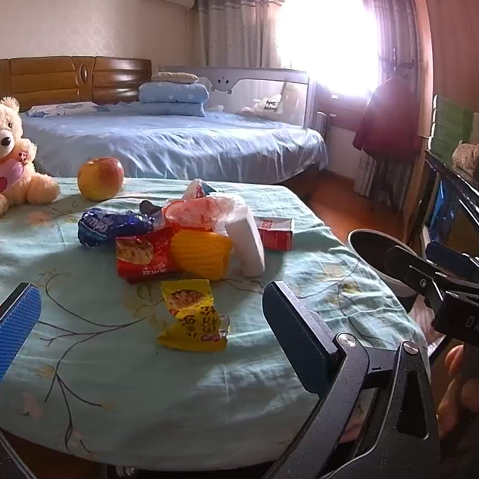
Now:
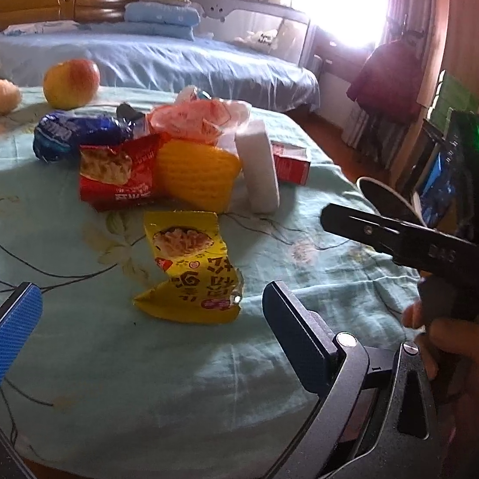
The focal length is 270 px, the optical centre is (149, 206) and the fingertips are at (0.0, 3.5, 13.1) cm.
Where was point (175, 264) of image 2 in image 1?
[181, 312]
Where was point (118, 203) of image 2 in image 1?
[144, 277]
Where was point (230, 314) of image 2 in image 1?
[220, 344]
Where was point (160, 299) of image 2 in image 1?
[173, 336]
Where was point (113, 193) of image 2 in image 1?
[141, 270]
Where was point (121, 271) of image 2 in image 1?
[147, 322]
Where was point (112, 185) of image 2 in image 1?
[139, 264]
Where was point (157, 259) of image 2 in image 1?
[170, 310]
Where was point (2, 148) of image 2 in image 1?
[50, 234]
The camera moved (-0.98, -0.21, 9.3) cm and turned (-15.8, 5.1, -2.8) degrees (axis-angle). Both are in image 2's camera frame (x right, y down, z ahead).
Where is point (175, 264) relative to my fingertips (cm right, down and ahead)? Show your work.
Same point in image 1: (181, 312)
Lens distortion: too large to triangulate
Estimated depth ≈ 13.9 cm
Right of the camera = (x - centre x) × depth / focal length = (175 - 149) × 13.9 / 270 = 1.3 cm
Down from the camera = (y - centre y) × depth / focal length = (264 - 206) × 13.9 / 270 = 3.0 cm
From the fingertips = (right, down, depth) - fingertips = (1.3, 3.0, 13.9) - (0.0, 3.5, 13.1) = (1.3, -0.5, 0.8) cm
Between the fingers? maybe
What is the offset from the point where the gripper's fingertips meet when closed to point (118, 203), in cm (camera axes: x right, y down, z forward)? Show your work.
Same point in image 1: (144, 277)
Lens distortion: small
Corrected for the turn = (144, 277) rotated by (15.8, -5.1, 2.8) degrees = (119, 200)
Parallax in y = 200 - 203 = -3 px, too small to triangulate
Estimated depth ≈ 21.4 cm
Right of the camera = (x - centre x) × depth / focal length = (118 - 149) × 21.4 / 270 = -2.5 cm
Down from the camera = (y - centre y) × depth / focal length = (203 - 206) × 21.4 / 270 = -0.2 cm
From the fingertips = (right, down, depth) - fingertips = (-2.5, -0.2, 21.4) - (0.0, 3.5, 13.1) = (-2.5, -3.7, 8.3) cm
Between the fingers? no
